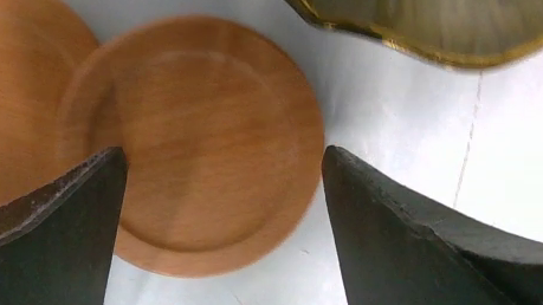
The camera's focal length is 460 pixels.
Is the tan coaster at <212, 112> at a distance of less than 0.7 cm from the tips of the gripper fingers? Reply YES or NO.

NO.

